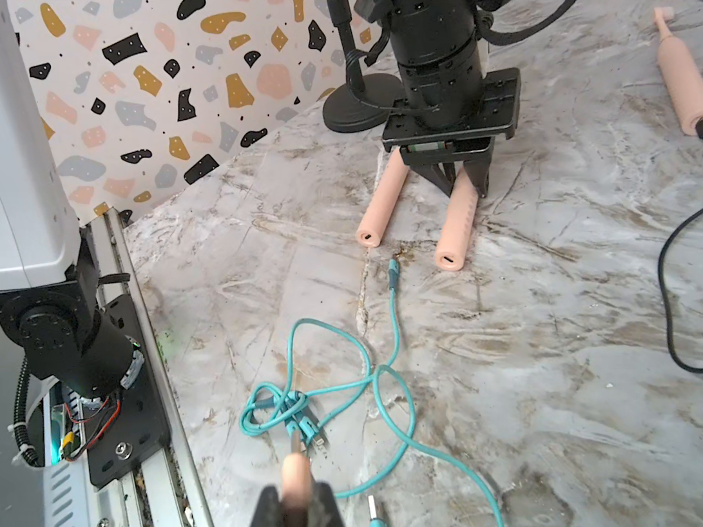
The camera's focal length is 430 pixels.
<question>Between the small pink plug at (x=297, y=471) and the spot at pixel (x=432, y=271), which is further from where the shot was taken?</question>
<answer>The spot at pixel (x=432, y=271)</answer>
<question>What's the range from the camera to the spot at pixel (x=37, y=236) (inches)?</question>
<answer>About 10.4 in</answer>
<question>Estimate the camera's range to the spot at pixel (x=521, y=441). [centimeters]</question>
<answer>About 28.8 cm</answer>
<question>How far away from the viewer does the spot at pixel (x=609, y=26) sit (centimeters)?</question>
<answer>About 56.4 cm</answer>
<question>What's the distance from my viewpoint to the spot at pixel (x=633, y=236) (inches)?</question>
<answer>About 14.4 in</answer>
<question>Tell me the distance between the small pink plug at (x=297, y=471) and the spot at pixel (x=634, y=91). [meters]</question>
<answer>About 0.521 m</answer>
